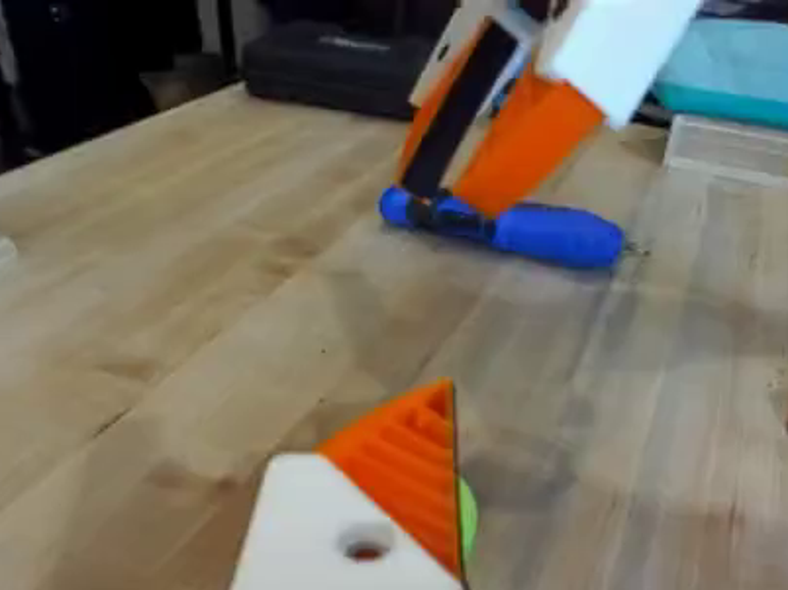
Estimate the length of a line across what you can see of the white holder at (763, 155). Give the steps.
True size ≈ 6.0 cm
Edge pixels: (752, 183), (762, 127)
Size in pixels = sqrt((762 - 752)^2 + (183 - 127)^2) = 57 px
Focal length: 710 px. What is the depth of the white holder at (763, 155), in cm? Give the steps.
Depth = focal length * true size / size in pixels = 710 * 6.0 / 57 = 74.7 cm
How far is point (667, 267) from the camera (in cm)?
60.9
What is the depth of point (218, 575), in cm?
32.4
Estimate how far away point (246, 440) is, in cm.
39.6
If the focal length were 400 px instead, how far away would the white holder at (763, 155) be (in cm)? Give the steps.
Depth = focal length * true size / size in pixels = 400 * 6.0 / 57 = 42.1 cm
